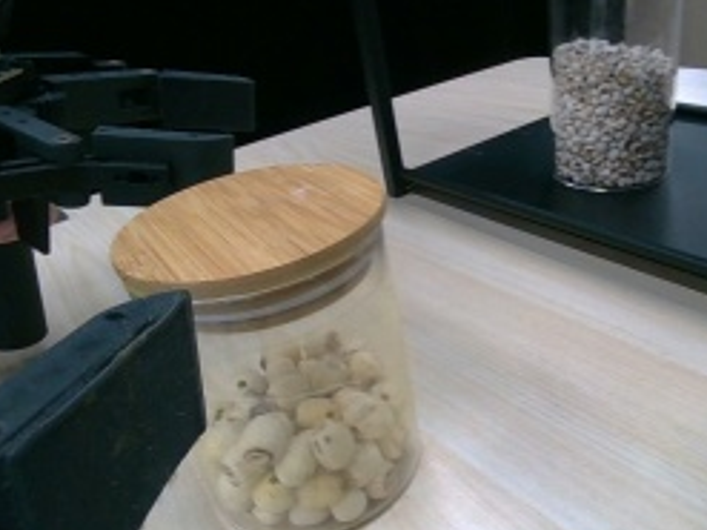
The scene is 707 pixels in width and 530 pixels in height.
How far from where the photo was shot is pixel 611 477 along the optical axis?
0.159 meters

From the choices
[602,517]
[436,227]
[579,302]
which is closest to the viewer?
[602,517]

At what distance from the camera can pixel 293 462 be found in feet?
0.488

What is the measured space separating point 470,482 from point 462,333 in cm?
7.3

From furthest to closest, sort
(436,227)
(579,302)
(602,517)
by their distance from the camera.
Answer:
(436,227)
(579,302)
(602,517)

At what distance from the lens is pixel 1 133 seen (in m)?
0.234

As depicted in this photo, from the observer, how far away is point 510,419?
0.186 m

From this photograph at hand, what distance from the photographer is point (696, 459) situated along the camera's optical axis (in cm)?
15.7

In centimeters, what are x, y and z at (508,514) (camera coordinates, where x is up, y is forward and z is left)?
(-6.4, 15.6, -4.0)

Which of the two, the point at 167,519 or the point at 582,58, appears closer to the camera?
the point at 167,519

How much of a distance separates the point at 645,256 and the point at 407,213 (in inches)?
5.28

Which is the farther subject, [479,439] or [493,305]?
[493,305]

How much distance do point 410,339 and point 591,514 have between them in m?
0.098

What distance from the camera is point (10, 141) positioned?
0.233 metres

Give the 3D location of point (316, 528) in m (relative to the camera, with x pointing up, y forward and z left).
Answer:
(-0.067, 0.159, 0.009)

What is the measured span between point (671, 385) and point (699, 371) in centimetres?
1.3

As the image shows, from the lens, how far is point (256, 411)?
14.3 centimetres

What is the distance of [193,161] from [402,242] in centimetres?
12.1

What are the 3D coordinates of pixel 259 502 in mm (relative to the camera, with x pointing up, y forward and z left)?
(-58, 156, 23)

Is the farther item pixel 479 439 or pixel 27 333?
pixel 27 333

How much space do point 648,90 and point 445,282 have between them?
13.6 cm

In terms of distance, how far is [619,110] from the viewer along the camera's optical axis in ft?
0.941

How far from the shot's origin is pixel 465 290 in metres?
0.259
